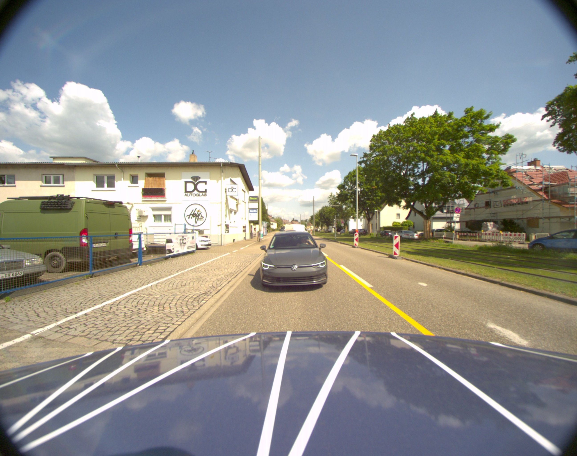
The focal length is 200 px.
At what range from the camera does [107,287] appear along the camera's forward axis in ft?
18.5

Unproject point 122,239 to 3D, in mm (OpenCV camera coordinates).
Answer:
(-6755, 352, 8189)

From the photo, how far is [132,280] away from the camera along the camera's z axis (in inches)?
250

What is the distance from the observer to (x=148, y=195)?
57.9 ft

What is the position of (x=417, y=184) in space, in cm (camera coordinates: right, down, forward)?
(1574, -566, 2497)

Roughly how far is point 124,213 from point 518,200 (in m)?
39.0

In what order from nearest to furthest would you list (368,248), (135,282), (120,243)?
(135,282) → (120,243) → (368,248)

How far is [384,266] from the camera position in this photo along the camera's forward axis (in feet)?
28.5

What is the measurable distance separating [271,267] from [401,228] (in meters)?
44.6

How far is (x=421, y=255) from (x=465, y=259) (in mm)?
2010

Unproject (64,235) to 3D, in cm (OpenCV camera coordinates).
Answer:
(-730, 17, 656)

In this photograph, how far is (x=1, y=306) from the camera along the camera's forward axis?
169 inches

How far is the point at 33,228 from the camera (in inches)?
261

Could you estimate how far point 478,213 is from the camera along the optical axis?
3146 cm

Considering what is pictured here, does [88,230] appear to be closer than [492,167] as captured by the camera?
Yes

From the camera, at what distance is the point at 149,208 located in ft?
58.8

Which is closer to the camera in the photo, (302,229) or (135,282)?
(135,282)

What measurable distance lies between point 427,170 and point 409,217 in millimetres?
31212

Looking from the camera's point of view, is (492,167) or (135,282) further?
(492,167)

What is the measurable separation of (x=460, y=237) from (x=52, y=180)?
5106 cm

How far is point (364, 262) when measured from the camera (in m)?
9.61

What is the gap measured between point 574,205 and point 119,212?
39943mm

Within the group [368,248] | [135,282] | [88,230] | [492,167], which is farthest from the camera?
[492,167]
